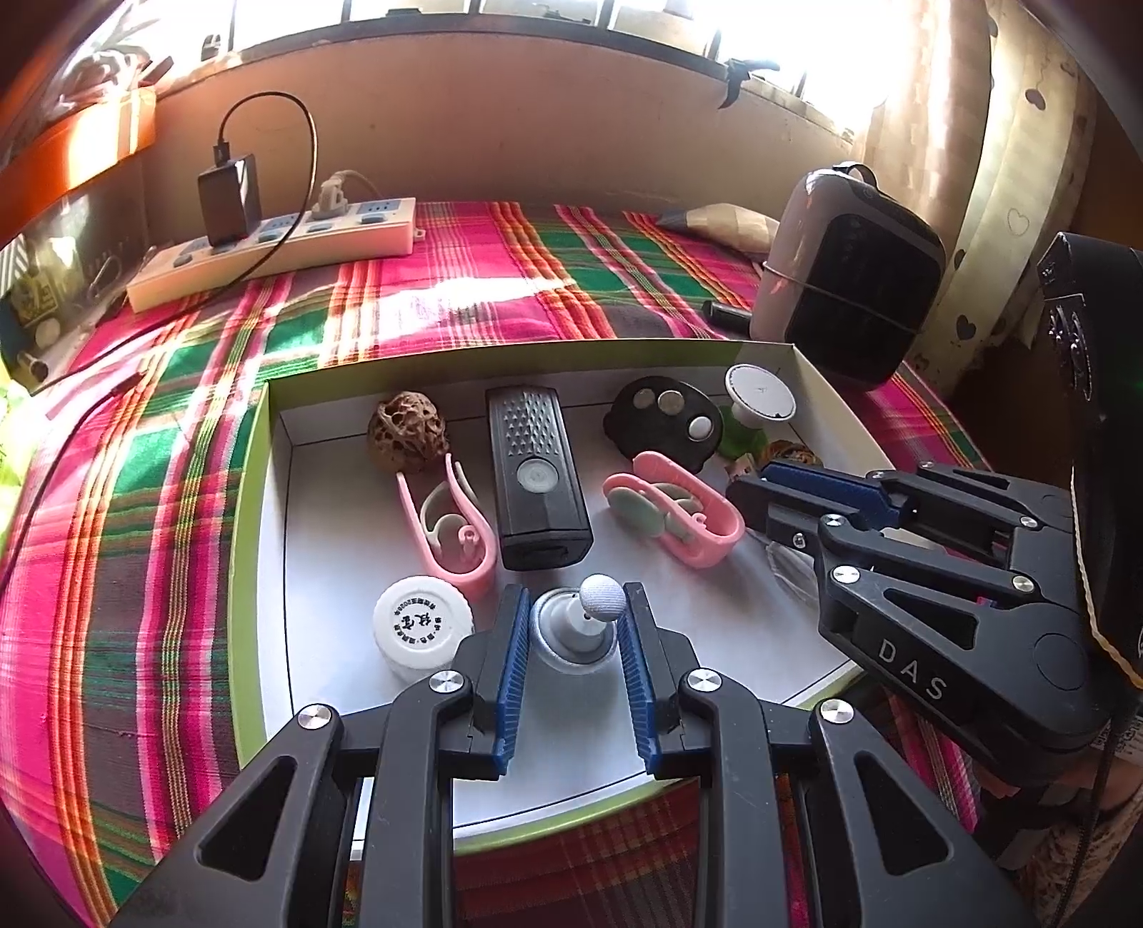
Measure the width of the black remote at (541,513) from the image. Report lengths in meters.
Around 0.026 meters.
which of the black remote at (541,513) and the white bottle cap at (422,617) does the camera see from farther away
The black remote.
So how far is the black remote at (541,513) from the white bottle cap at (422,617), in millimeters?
Around 45 millimeters.
